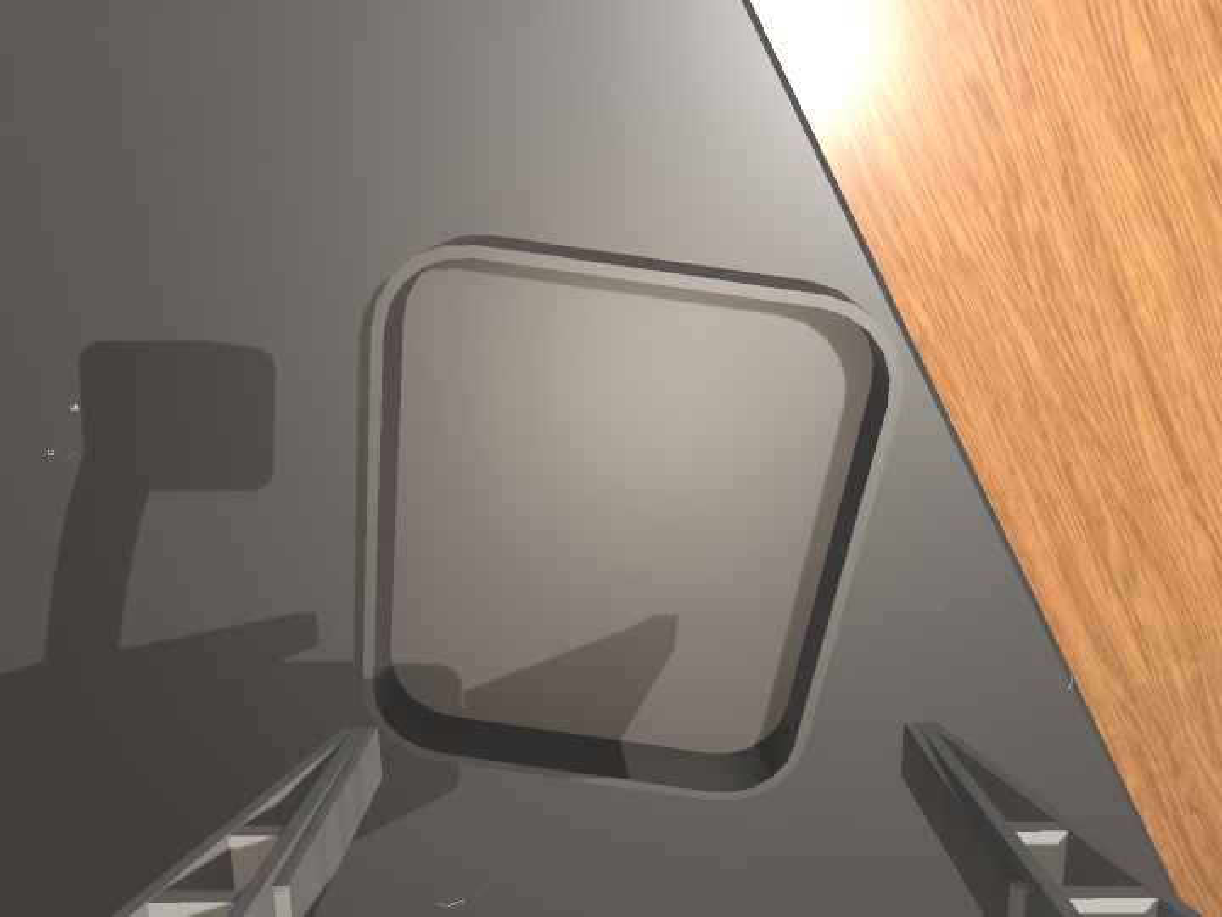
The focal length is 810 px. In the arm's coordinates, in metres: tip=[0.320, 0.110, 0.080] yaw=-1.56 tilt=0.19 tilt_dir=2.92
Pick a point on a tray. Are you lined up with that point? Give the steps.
Tray: at (613, 511)
Where the gripper would land: (646, 510)
Offset right in the image ≈ -0.010 m
Offset up in the image ≈ 0.000 m
Image right, in the arm's axes = (cos(yaw), sin(yaw)) = (cos(-1.56), sin(-1.56)) = (0.011, -1.000)
Image up, in the arm's axes = (-sin(yaw), cos(yaw)) = (1.000, 0.011)
Move = offset right * image right + offset up * image up = -0.010 * (0.011, -1.000) + 0.000 * (1.000, 0.011) = (0.000, 0.010) m
New position = tip + move = (0.320, 0.110) + (0.000, 0.010) = (0.320, 0.120) m
Distance to move = sqrt(0.000^2 + 0.010^2) = 0.010 m
Lined up (within 0.02 m)? 0.010 < 0.02, so yes
